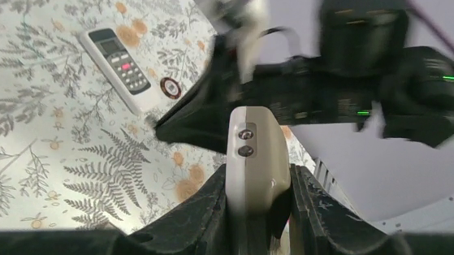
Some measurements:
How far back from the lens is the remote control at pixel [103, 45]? 47.8 cm.
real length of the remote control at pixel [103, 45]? 13.2 cm.
